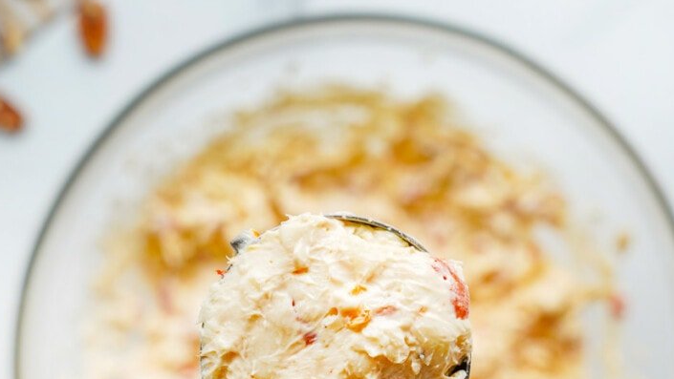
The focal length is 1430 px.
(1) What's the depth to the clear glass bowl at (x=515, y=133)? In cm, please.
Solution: approx. 43.9 centimeters
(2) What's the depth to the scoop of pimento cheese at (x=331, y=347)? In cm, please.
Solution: approx. 31.8 centimeters
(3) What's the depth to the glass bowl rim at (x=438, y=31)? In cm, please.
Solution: approx. 41.9 centimeters
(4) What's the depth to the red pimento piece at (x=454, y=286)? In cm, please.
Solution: approx. 32.3 centimeters
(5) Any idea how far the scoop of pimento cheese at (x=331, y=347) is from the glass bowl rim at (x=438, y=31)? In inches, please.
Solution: approx. 5.5 inches
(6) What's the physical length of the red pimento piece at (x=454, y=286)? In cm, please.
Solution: approx. 1.4 centimeters
